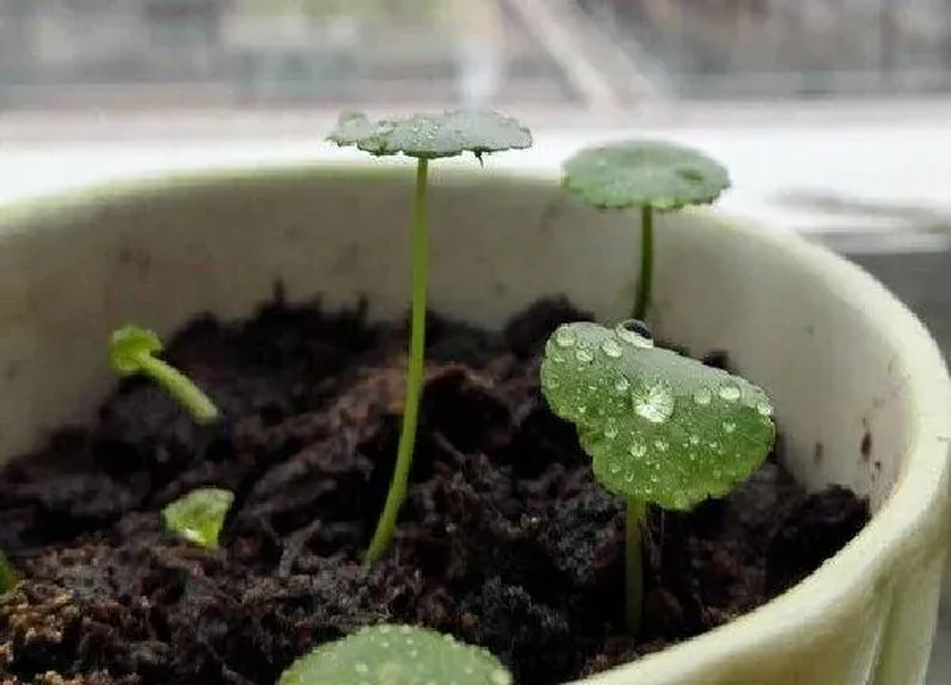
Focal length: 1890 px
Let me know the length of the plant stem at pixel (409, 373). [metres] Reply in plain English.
The object referred to as the plant stem at pixel (409, 373) is roughly 0.037 meters long.
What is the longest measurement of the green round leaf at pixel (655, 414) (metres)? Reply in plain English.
In real life, the green round leaf at pixel (655, 414) is about 0.018 meters long.
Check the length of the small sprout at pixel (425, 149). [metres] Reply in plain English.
The longest side of the small sprout at pixel (425, 149) is approximately 0.038 meters.
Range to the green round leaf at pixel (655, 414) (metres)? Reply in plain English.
The distance from the camera to the green round leaf at pixel (655, 414) is 0.147 meters.
